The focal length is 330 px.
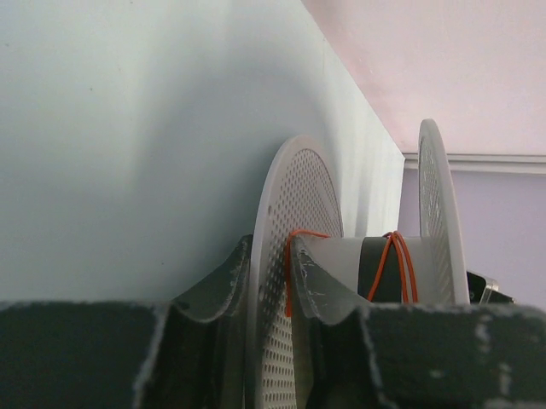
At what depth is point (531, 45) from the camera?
0.798ft

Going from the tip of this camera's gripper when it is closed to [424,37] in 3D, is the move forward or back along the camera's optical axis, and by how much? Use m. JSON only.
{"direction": "forward", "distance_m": 0.095}

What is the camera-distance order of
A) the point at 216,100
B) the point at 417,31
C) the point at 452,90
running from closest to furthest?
the point at 216,100 → the point at 417,31 → the point at 452,90

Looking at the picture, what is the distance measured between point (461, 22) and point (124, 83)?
0.234m

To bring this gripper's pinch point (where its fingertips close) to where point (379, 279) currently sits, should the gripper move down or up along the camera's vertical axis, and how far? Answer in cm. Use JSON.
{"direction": "down", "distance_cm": 1.9}

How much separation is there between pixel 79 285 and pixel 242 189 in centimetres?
7.3

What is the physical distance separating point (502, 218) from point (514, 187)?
0.197ft

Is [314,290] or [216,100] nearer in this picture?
[314,290]

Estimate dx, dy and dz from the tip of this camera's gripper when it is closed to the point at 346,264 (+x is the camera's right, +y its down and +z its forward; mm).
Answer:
(40, 14, 23)

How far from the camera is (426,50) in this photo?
263 millimetres

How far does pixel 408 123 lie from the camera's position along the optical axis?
462 millimetres

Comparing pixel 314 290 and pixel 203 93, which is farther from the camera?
pixel 203 93

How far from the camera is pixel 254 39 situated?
0.136 metres

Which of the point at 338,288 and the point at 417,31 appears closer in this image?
the point at 338,288

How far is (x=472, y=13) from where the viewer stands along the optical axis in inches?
8.37

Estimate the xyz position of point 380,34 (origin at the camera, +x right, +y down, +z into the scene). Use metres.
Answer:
(0.079, -0.127, 0.246)

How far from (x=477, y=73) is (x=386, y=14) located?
0.129m

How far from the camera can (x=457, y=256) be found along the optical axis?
105mm

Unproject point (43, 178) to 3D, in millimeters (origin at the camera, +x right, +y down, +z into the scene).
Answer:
(-49, -5, 71)

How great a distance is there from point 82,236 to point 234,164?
6.4cm

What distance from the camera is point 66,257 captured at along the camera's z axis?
0.076m

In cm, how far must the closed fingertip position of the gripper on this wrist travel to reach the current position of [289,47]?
9.7

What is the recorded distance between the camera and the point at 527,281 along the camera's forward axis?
58.2 centimetres

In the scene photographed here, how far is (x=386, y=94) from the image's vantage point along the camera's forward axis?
1.179ft

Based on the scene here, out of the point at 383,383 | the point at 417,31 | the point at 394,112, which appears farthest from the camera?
the point at 394,112

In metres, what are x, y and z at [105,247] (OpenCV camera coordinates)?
(-0.043, 0.011, 0.085)

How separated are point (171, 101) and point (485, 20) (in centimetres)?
22.8
